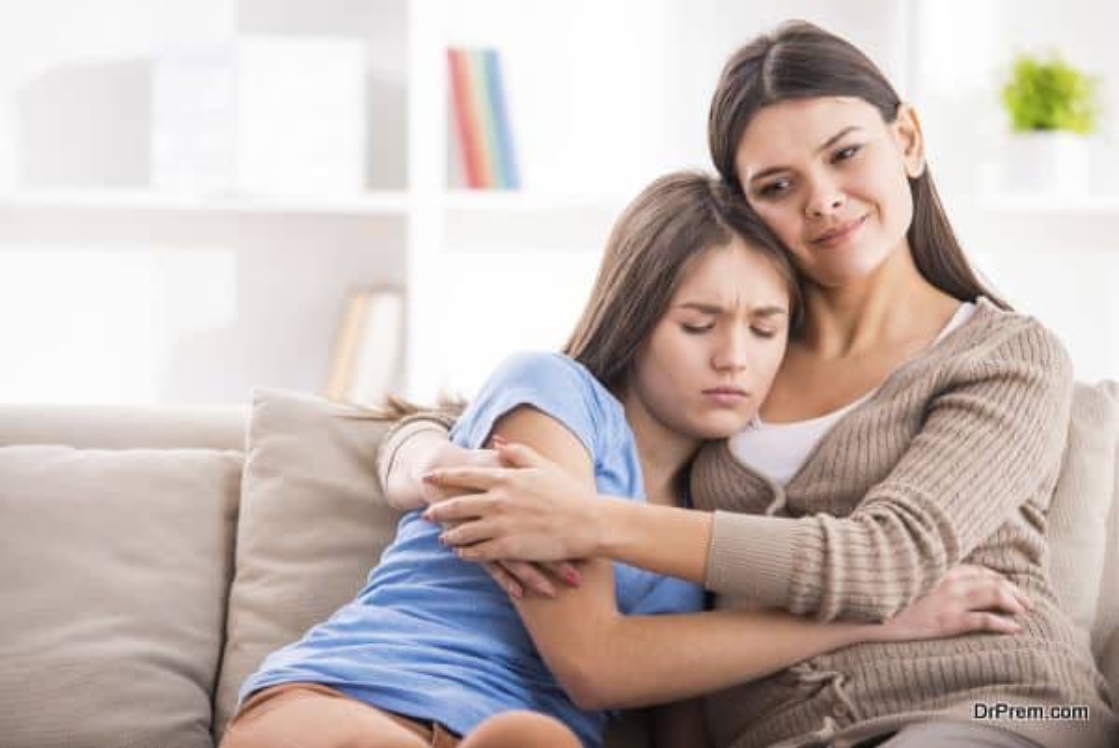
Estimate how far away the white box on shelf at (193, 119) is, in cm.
621.9
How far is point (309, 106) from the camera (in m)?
6.24
